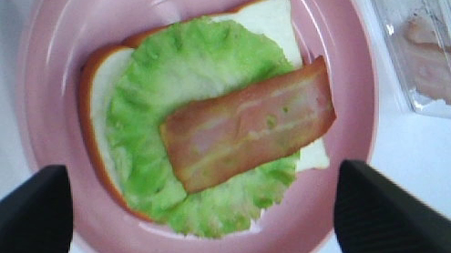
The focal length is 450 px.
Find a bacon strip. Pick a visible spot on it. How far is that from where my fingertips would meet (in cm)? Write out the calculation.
Where the fingertips would meet: pixel (202, 194), depth ≈ 12.1 cm
Bacon strip: pixel (219, 137), depth ≈ 22.6 cm
Ahead = object depth - fingertip depth = 22.6 - 12.1 = 10.5 cm
Right of the fingertips ≈ 0.8 cm
Down from the fingertips ≈ -0.1 cm
Total distance = √(ahead² + right² + down²) = √(10.5² + 0.8² + (-0.1)²) = 10.5 cm
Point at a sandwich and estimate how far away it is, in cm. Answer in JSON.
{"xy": [205, 112], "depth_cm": 22.5}
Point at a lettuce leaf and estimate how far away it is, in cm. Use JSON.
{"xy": [199, 59], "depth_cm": 23.0}
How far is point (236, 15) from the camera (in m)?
0.25
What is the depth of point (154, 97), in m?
0.22
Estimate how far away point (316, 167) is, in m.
0.27
